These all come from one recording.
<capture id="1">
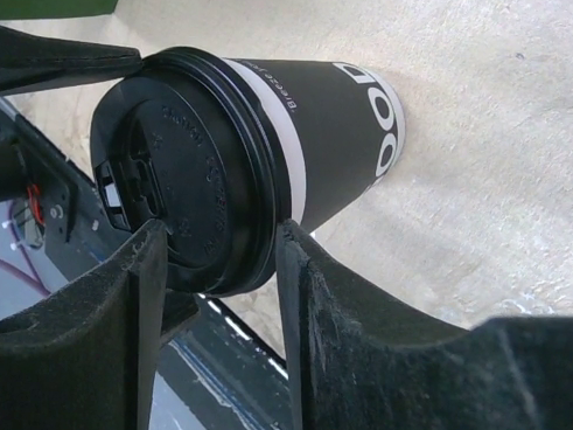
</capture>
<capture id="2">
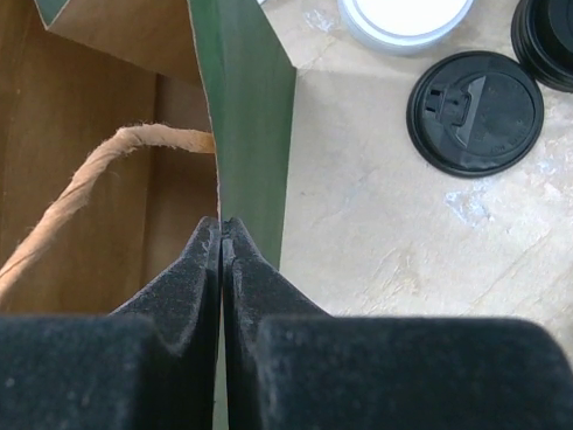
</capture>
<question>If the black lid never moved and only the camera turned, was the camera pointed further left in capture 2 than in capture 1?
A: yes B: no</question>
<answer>A</answer>
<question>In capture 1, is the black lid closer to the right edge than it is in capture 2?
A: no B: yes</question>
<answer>A</answer>
